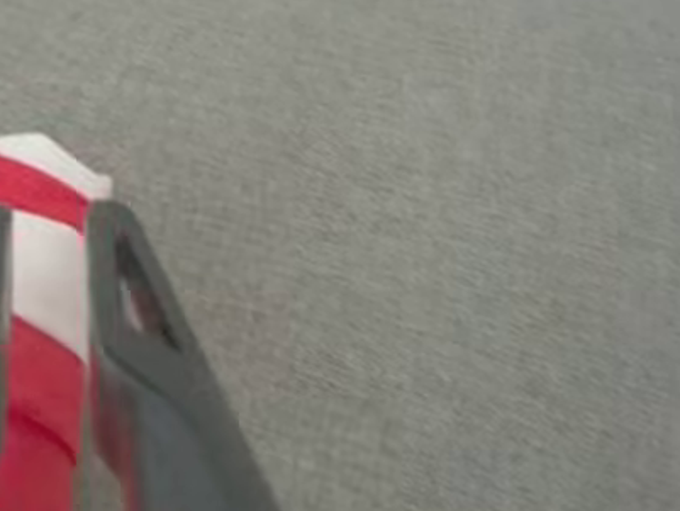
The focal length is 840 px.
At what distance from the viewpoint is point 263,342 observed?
199 mm

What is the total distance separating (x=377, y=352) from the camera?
0.670 ft

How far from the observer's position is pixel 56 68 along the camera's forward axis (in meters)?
0.228

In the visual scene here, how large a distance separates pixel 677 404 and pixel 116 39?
16.9 centimetres

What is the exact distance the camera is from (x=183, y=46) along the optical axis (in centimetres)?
24.2

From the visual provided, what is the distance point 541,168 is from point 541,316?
0.044 m

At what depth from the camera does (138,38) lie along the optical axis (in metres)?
0.241

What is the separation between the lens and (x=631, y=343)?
8.64 inches

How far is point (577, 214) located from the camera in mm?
236

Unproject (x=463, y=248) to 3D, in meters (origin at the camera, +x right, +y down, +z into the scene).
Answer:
(0.029, -0.002, 0.224)

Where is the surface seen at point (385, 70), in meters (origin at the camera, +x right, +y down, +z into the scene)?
(0.012, -0.054, 0.253)

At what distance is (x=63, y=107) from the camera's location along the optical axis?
22.1 centimetres

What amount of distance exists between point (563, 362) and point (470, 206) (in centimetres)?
4.4

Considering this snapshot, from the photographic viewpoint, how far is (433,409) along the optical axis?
0.200 m

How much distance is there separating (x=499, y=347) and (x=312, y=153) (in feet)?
0.218

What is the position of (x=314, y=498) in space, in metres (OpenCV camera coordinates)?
(-0.006, 0.051, 0.184)

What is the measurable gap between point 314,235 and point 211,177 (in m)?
0.031
